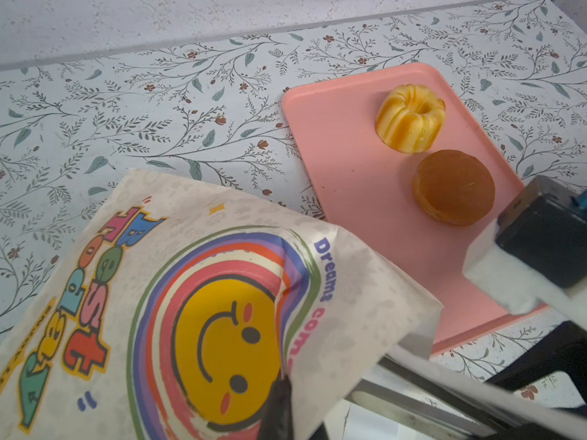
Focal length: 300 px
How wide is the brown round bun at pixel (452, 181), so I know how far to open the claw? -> 9.7 cm
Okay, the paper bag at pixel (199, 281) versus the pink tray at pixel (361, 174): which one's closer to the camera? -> the paper bag
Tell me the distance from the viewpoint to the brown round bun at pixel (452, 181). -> 35.3 cm
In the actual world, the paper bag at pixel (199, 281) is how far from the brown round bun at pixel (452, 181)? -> 32.8 cm
